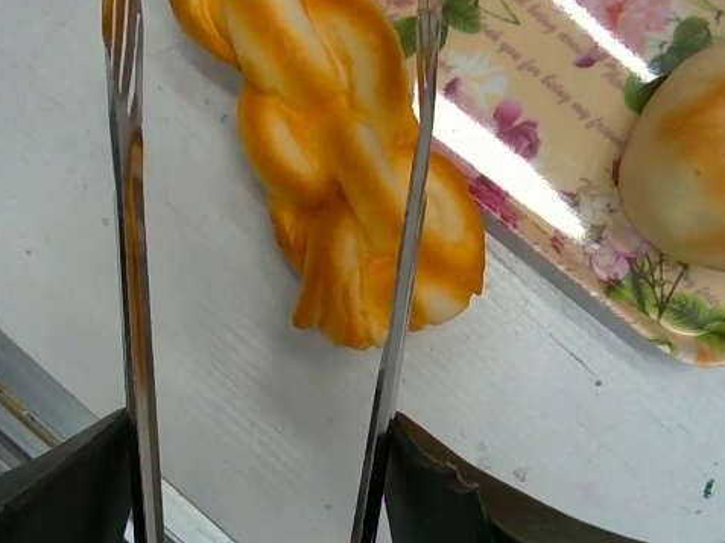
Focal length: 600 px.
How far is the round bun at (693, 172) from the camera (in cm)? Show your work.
Physical size ≈ 6.8 cm
Edge pixels: (693, 55), (693, 265)
Size in pixels = 265 - 55 = 210 px
Distance = focal length * physical size / size in pixels = 600 * 6.8 / 210 = 19.4 cm
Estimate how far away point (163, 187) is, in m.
0.25
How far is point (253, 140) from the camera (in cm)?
20.2
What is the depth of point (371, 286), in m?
0.21
